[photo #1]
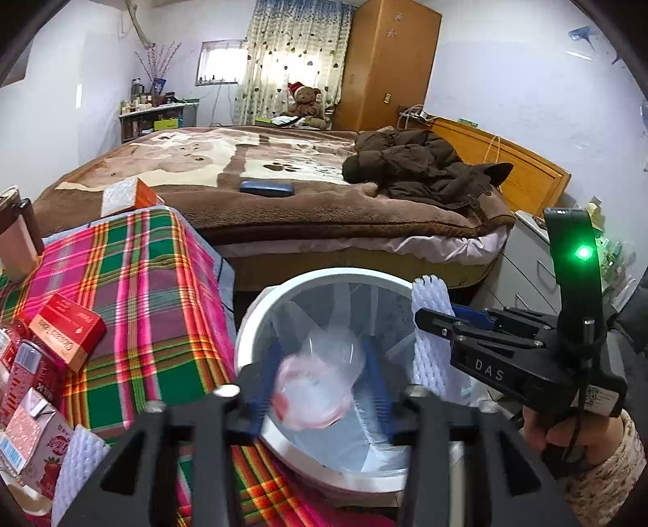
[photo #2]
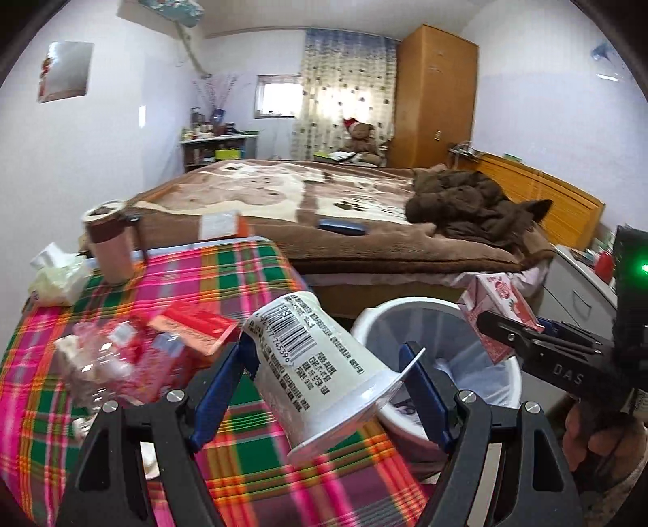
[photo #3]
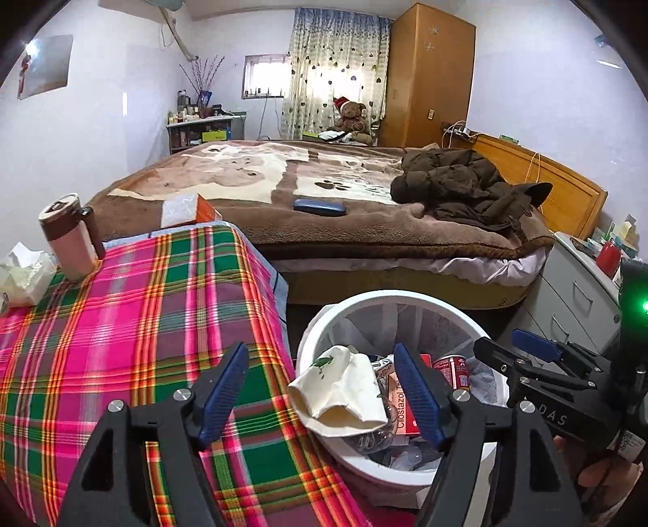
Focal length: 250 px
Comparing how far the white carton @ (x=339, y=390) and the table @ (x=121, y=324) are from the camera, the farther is the table.
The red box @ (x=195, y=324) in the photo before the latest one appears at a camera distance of 0.265 metres.
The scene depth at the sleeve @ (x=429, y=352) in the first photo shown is 0.176 metres.
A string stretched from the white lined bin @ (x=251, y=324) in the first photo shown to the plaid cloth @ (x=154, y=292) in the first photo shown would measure 0.115 metres.
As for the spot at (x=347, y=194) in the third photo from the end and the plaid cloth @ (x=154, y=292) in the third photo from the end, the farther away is the spot at (x=347, y=194) in the third photo from the end.
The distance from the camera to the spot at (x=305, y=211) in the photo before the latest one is 0.838 metres.
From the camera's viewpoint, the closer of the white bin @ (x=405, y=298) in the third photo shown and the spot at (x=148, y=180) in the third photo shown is the white bin @ (x=405, y=298) in the third photo shown.
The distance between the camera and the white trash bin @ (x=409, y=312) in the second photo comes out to 0.369 metres.
